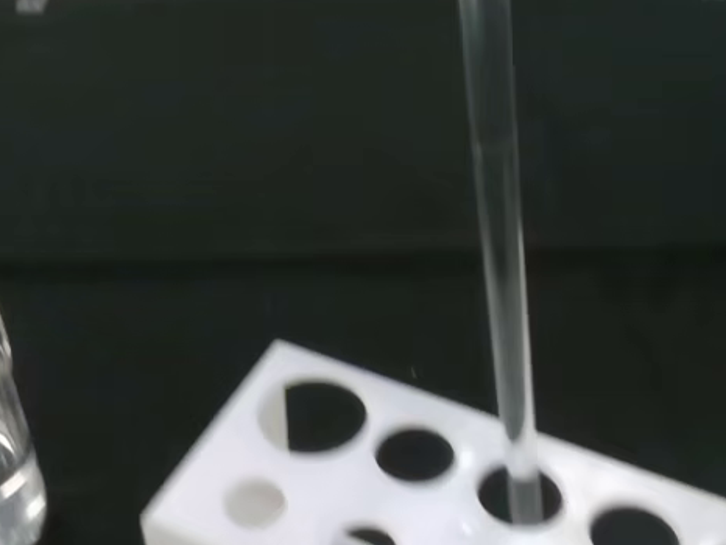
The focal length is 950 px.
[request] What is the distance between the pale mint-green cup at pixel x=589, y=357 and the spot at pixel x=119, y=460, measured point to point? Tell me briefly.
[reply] There isn't a pale mint-green cup in this view.
